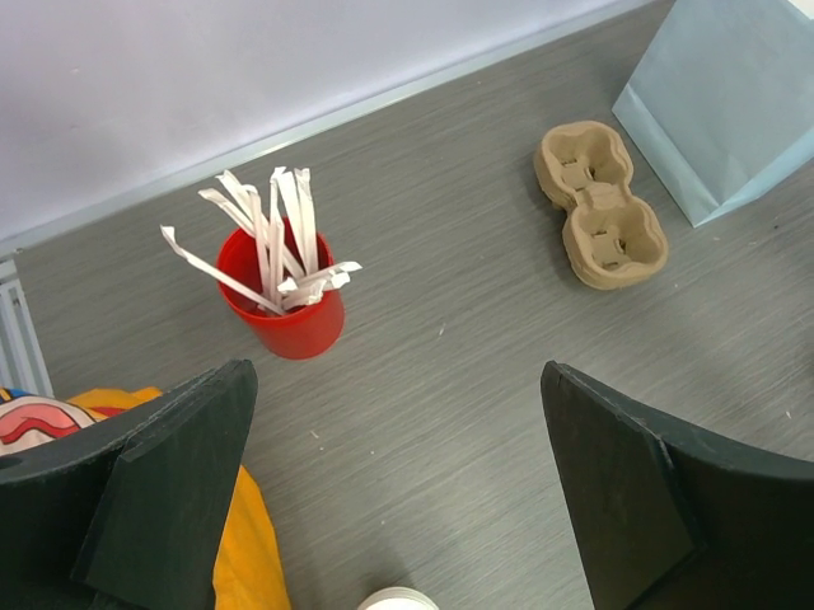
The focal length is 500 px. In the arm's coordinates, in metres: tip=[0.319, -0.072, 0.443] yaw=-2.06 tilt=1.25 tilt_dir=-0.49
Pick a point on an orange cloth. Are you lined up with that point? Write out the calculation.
Orange cloth: at (247, 578)
Going straight down, the gripper lands at: (393, 465)
Error right in the image ≈ -0.118 m
Error up in the image ≈ -0.097 m
Image right, in the arm's axes = (cos(yaw), sin(yaw)) = (cos(-2.06), sin(-2.06)) = (-0.470, -0.883)
Image up, in the arm's axes = (-sin(yaw), cos(yaw)) = (0.883, -0.470)
Move = error right × image right + error up × image up = -0.118 × (-0.470, -0.883) + (-0.097) × (0.883, -0.470) = (-0.030, 0.150) m
Goal = tip + move = (0.319, -0.072) + (-0.030, 0.150) = (0.289, 0.078) m
Distance to move = √((-0.030)² + 0.150²) = 0.153 m
Lined up (within 0.02 m)? 0.153 ≥ 0.02, so no
